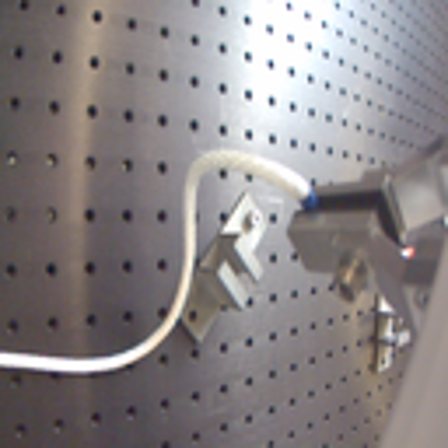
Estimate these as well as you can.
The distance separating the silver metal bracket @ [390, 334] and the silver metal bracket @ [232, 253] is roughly 25cm.
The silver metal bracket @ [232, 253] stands 3cm high.
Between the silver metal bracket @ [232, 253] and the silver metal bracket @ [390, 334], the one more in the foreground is the silver metal bracket @ [232, 253].
